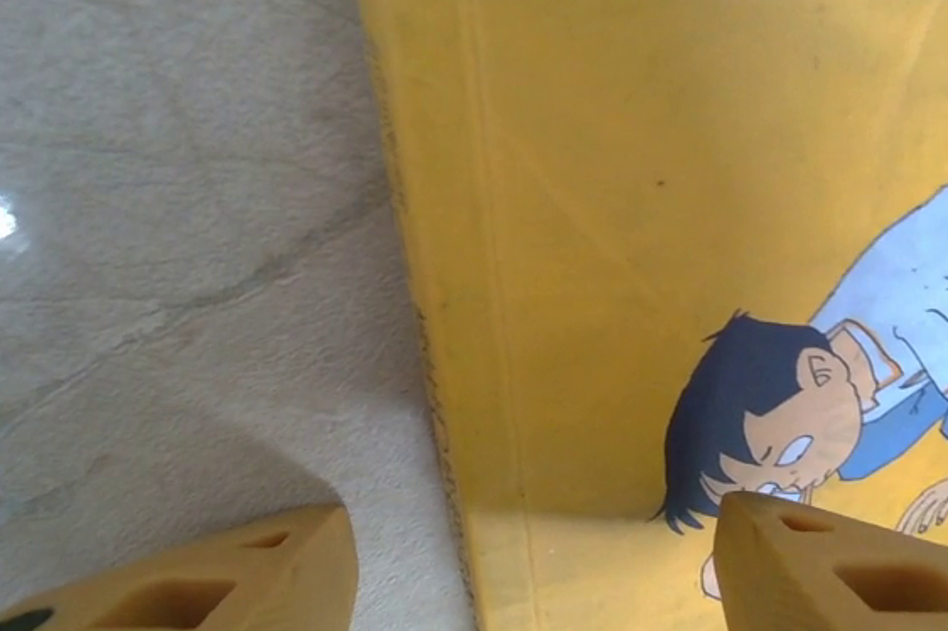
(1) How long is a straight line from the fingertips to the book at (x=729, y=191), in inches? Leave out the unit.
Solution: 2.1
